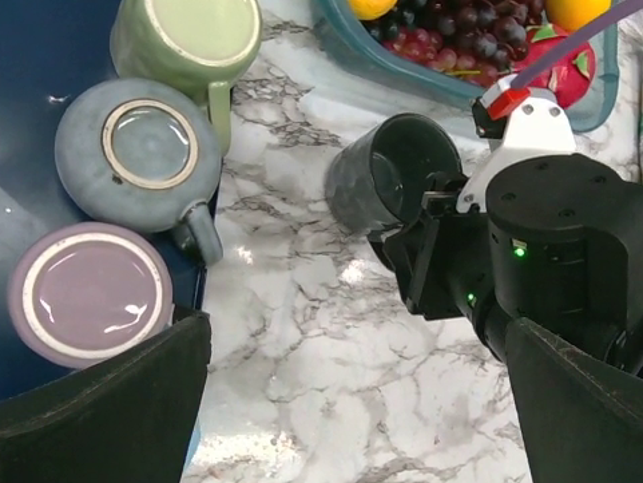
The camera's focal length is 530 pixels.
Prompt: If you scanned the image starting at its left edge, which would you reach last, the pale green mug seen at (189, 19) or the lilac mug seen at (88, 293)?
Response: the pale green mug

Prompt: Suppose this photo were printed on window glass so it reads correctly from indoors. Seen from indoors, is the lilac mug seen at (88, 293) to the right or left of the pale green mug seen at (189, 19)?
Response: left

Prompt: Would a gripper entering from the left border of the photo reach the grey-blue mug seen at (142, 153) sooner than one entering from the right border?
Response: yes

